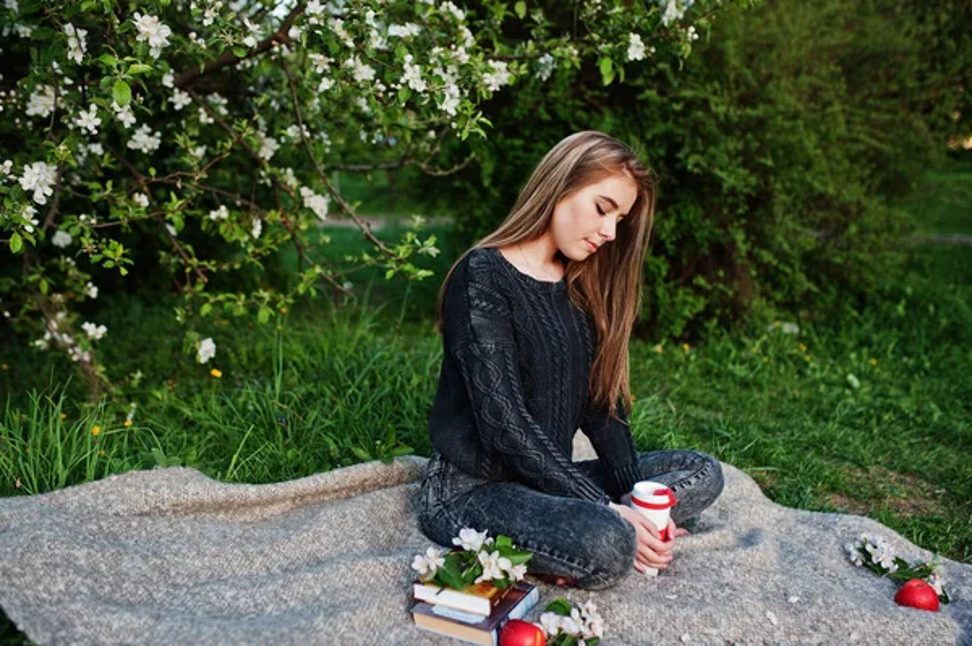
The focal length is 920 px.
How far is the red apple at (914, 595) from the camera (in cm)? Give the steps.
Endpoints: (894, 595), (940, 603)
Real size ≈ 13.0 cm
Size in the image = √((940 − 894)² + (603 − 595)²) = 47 px
Distance = focal length × real size / size in the image = 920 × 13.0 / 47 = 254.5 cm
